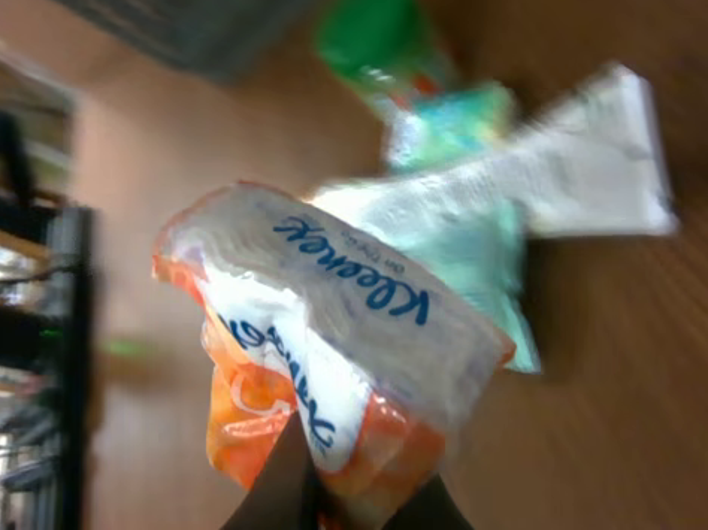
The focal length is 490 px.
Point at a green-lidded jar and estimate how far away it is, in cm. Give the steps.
Pixel: (377, 50)
Endpoints: (336, 73), (428, 24)
Size in pixels = sqrt((428 - 336)**2 + (73 - 24)**2) = 104 px
Real size ~ 6.4 cm
Depth = focal length * real size / size in pixels = 490 * 6.4 / 104 = 30.2 cm
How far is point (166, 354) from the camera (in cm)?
44.1
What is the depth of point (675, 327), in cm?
21.8
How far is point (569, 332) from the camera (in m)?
0.244
